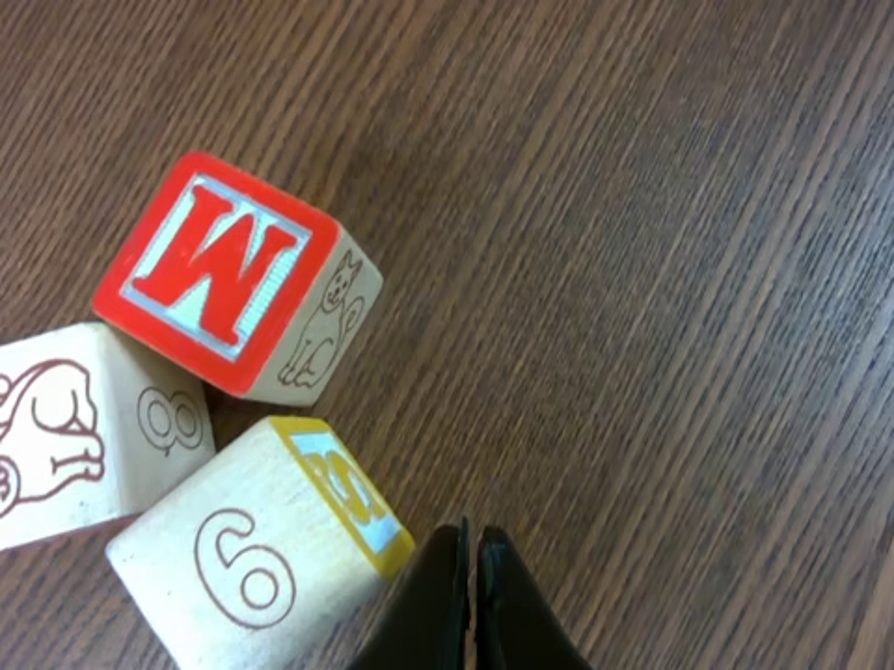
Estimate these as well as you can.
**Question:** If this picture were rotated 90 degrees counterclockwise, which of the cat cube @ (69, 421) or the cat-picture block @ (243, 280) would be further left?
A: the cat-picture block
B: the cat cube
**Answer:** A

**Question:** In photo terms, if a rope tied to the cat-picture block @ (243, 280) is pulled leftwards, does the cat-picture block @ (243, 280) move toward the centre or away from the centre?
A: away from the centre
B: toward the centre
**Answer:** A

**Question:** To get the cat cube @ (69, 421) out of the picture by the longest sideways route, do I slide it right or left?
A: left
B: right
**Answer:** B

